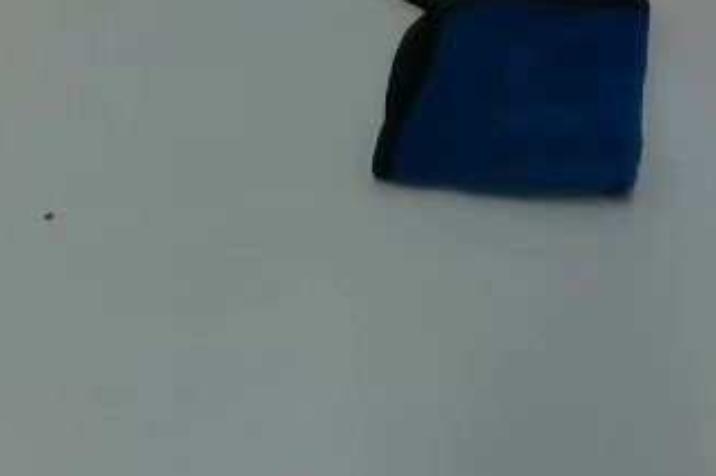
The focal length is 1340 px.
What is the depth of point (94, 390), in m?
0.550
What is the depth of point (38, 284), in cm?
58.0
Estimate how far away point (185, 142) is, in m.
0.617
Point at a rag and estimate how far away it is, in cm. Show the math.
Location: (519, 87)
Opposite edges: (390, 75), (642, 93)
Apparent size = sqrt((642 - 390)**2 + (93 - 75)**2) = 253 px
Real size ~ 11.2 cm
Distance = focal length * real size / apparent size = 1340 * 11.2 / 253 = 59.3 cm
